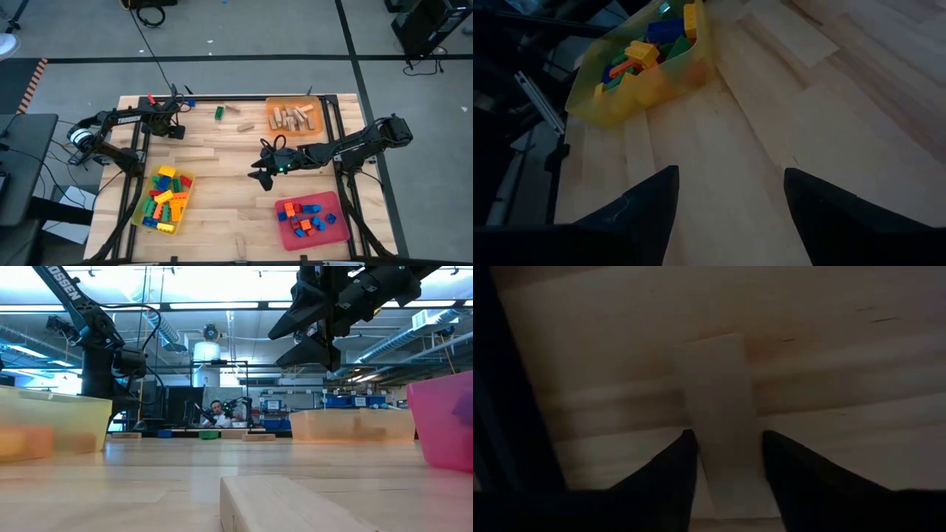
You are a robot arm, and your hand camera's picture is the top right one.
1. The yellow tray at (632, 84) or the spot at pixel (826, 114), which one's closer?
The spot at pixel (826, 114)
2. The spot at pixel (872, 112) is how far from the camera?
Roughly 22.7 centimeters
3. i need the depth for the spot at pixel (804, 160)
Roughly 23.5 centimeters
